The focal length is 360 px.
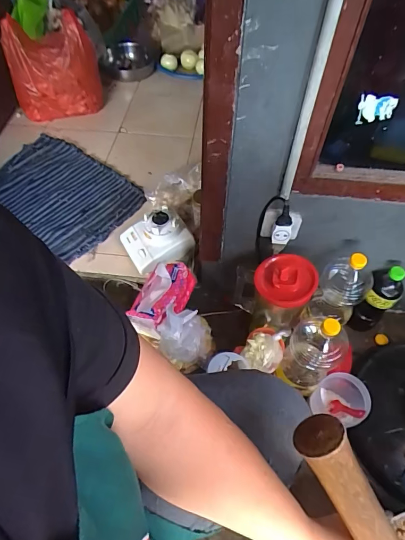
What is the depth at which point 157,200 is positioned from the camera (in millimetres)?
1084

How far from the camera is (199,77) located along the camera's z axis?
1.389 meters

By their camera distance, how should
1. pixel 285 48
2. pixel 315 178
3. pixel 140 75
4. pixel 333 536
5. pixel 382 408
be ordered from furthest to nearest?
pixel 140 75
pixel 382 408
pixel 315 178
pixel 285 48
pixel 333 536

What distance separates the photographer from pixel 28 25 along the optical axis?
1.214 meters

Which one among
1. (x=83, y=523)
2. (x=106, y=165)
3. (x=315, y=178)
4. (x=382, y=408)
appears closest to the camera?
(x=83, y=523)

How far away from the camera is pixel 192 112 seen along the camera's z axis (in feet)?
4.326

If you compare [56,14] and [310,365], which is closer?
[310,365]

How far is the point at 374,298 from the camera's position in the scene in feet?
2.724

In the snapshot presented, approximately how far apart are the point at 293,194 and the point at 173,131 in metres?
0.749

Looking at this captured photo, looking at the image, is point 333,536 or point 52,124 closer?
point 333,536

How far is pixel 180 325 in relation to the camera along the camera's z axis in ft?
2.664

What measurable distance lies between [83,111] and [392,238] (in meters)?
1.129

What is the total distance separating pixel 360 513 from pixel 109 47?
1656 millimetres

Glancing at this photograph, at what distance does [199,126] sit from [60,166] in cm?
49.5

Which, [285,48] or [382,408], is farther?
[382,408]

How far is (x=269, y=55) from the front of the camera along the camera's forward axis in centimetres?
48.8

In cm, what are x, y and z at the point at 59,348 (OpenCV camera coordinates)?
(-7.6, 4.2, 19.3)

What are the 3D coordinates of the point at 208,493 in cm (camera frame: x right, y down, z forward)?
(0.5, 20.1, 32.6)

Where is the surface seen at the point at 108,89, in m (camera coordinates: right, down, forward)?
(-0.362, -0.698, 1.397)

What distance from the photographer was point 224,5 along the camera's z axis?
42.7 cm

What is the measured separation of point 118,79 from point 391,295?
1.235 m

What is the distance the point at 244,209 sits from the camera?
0.752 metres

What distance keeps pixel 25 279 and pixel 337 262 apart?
2.449ft
